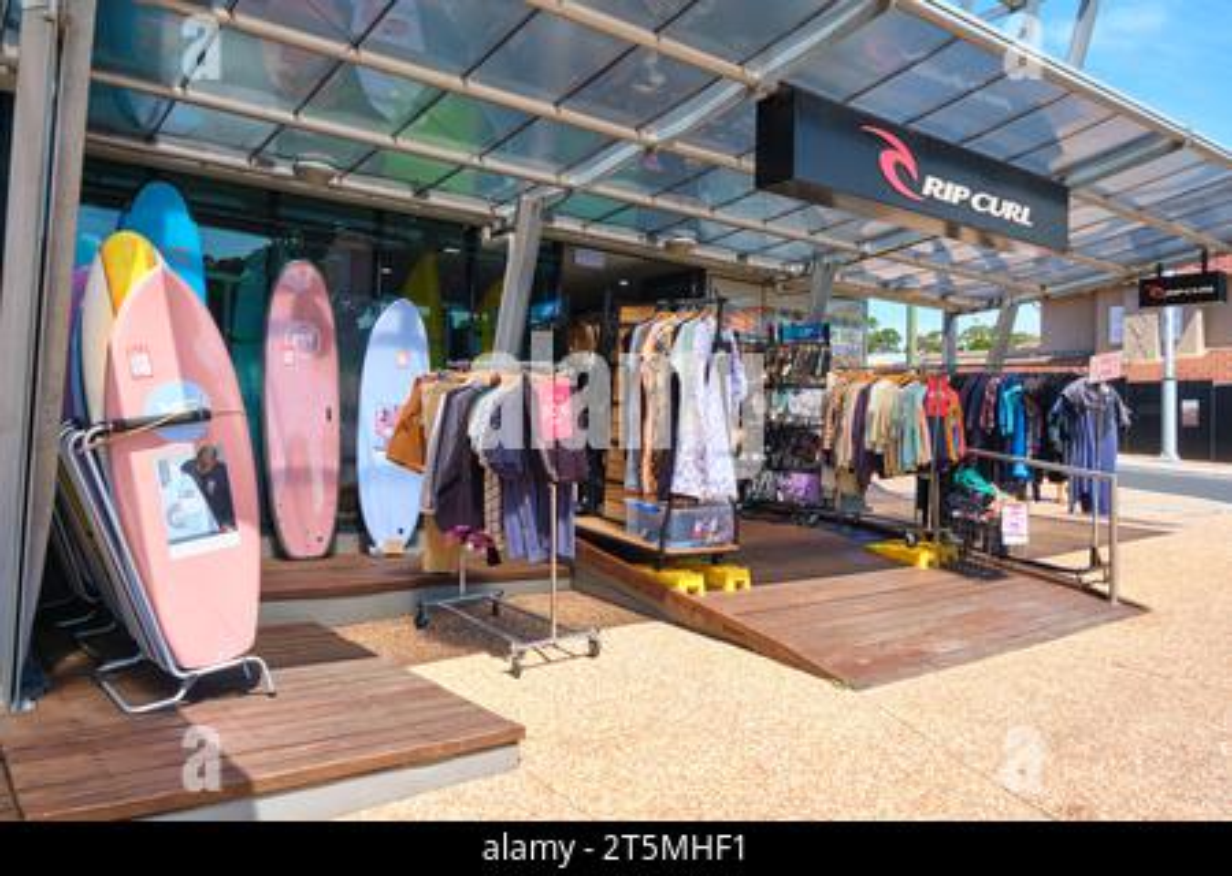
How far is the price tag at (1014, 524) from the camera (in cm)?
630.5
